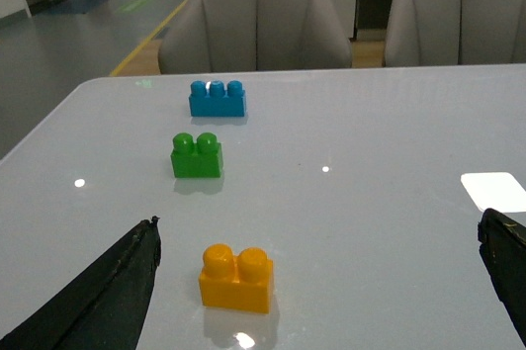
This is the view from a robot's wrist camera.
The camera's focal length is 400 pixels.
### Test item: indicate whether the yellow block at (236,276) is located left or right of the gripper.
Left

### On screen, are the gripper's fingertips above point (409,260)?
Yes

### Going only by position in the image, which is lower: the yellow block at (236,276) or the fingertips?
The yellow block at (236,276)

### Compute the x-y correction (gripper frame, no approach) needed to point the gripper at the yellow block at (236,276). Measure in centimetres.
4.1 centimetres to the left; 22.0 centimetres down

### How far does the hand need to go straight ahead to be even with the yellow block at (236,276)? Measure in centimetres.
16.2 centimetres

